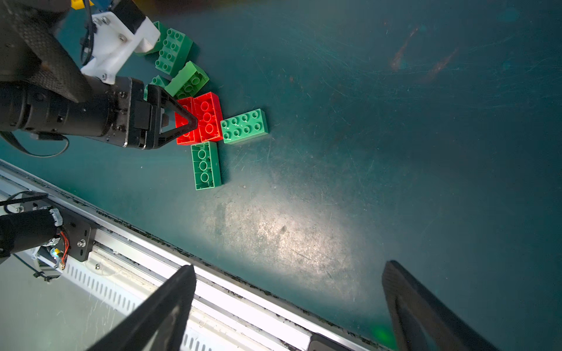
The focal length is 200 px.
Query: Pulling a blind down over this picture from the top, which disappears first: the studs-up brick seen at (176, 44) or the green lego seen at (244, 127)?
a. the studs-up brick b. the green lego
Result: a
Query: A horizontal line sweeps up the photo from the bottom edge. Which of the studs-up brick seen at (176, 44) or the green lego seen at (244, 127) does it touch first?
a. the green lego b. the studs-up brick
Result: a
